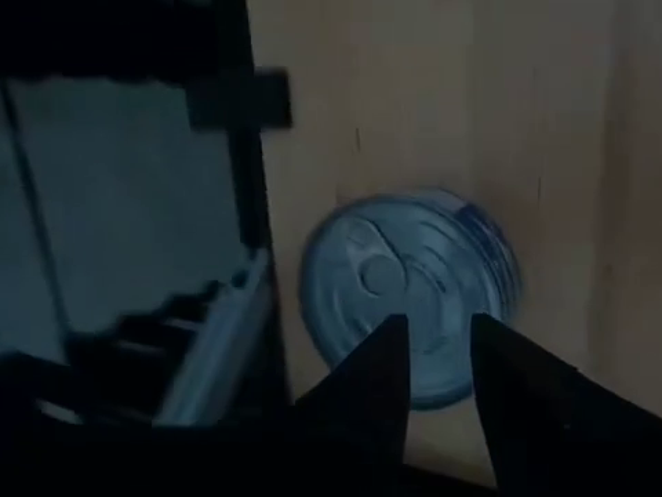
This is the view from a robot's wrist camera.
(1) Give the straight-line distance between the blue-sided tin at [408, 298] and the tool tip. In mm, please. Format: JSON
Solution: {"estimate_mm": 53}
